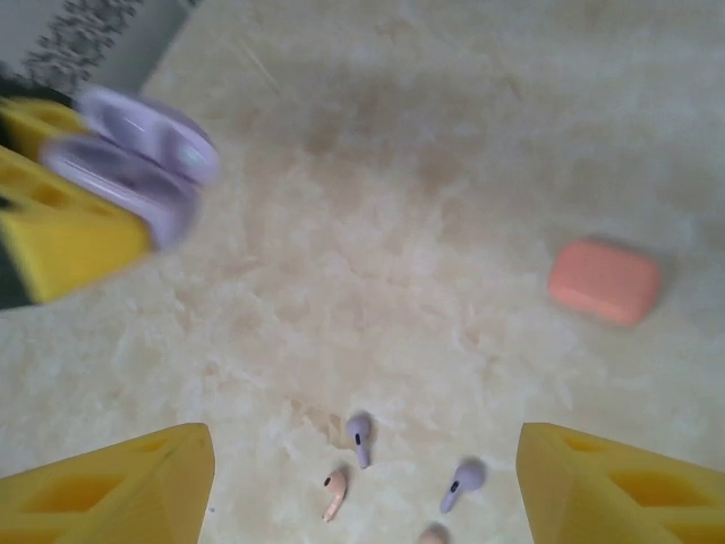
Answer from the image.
Q1. First claim: the purple earbud at (358,425) is closer to the camera than the lid at (144,127). Second claim: the lid at (144,127) is closer to the camera than the purple earbud at (358,425). Which should be rejected, the first claim or the second claim?
Options: the second claim | the first claim
A1. the first claim

Q2. Which of the lid at (144,127) or the purple earbud at (358,425) survives longer if the picture is cropped downward from its top?
Options: the purple earbud | the lid
A2. the purple earbud

Q3. Which side of the lid at (144,127), right or left in the image, would need padding to protect it from a sideways knock against the purple earbud at (358,425)?
Options: left | right
A3. right

Q4. From the camera's view, the space between the purple earbud at (358,425) and the lid at (144,127) lies on which side of the purple earbud at (358,425), right or left?
Options: left | right
A4. left

Q5. If a background remover erased everything farther away than the nearer of the purple earbud at (358,425) and the lid at (144,127), would the purple earbud at (358,425) survive?
Options: yes | no
A5. no

